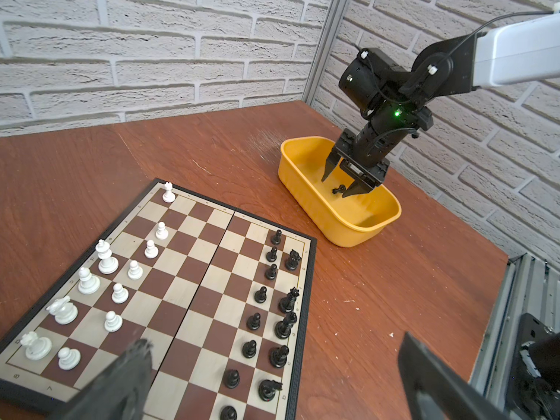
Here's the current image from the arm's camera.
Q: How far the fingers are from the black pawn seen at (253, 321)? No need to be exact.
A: About 9 inches.
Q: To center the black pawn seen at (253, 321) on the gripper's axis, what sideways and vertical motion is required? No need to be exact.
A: 1 inch left and 6 inches down.
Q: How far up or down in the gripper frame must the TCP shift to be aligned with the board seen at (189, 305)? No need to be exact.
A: Move 6 inches down.
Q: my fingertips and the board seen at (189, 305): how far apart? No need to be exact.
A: About 10 inches.
